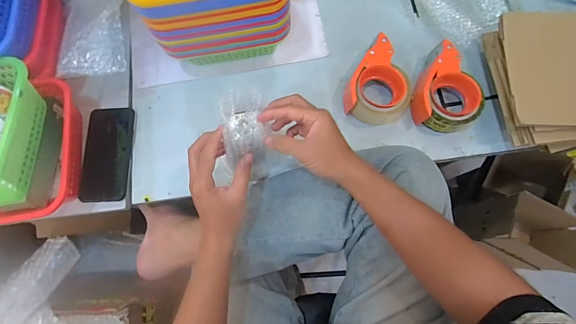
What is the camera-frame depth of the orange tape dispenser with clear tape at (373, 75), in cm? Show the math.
Edge pixels: (389, 39), (345, 113)
True size parallel to the image plane ≈ 15.2 cm
Size in pixels = √((389 − 345)² + (113 − 39)²) = 86 px
Focal length ≈ 320 px
Distance = focal length × true size / size in pixels = 320 × 15.2 / 86 = 56.6 cm
